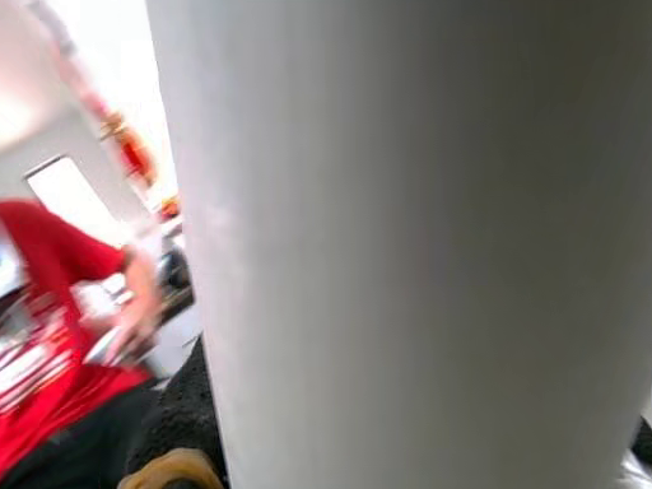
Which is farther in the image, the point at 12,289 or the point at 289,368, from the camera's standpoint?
the point at 12,289

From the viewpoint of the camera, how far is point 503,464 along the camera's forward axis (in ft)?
0.194

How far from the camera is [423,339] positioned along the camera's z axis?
5.2 centimetres

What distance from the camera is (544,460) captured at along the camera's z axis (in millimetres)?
60

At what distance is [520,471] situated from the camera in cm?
6.0

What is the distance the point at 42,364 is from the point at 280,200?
1.046 m

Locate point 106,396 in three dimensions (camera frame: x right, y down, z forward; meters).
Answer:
(-0.403, 0.278, 0.931)

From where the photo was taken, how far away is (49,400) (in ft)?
3.003

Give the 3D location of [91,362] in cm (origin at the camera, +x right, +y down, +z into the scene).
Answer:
(-44.2, 22.1, 95.6)

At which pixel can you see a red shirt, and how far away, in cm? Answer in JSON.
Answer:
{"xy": [7, 330], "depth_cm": 94.4}

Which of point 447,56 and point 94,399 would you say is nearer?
point 447,56

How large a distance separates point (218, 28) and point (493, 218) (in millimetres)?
31

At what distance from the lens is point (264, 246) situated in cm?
5.3

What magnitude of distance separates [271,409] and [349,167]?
0.102 feet

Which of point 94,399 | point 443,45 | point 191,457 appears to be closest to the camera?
point 443,45

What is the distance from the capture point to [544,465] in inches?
2.37

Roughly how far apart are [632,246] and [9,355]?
1092 millimetres

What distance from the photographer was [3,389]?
91.3 centimetres
